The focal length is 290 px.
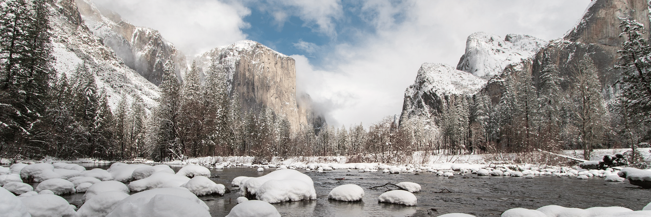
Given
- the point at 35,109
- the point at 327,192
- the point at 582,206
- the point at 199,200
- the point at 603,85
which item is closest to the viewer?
the point at 199,200

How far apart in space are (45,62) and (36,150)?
25.3 feet

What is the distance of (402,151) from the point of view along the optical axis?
78.9 ft

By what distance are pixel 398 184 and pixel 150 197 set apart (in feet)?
24.8

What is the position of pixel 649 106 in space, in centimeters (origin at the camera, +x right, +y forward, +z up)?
(1876, 1664, 14)

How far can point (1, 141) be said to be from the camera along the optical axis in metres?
19.4

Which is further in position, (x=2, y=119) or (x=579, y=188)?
(x=2, y=119)

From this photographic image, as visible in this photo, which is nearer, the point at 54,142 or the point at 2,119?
the point at 2,119

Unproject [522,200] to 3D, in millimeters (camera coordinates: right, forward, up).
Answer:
(5622, 8211, -2638)

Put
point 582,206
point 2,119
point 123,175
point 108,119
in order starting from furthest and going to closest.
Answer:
point 108,119 → point 2,119 → point 123,175 → point 582,206

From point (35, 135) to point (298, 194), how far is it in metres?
25.1

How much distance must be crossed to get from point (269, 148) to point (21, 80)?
69.1 feet

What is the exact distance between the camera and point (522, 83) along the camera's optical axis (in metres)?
42.4

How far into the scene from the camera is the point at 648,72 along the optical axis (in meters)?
16.5

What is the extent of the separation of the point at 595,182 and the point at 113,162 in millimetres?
43422

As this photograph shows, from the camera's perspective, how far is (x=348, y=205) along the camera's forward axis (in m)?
7.45

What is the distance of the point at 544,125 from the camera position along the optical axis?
29.4 m

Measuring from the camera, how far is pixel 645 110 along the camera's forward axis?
1683cm

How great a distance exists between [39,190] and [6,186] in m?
0.66

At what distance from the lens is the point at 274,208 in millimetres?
5070

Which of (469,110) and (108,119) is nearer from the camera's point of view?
(108,119)

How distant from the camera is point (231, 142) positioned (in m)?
42.4

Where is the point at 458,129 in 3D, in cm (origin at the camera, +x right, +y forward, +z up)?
(2509, 5444, -394)
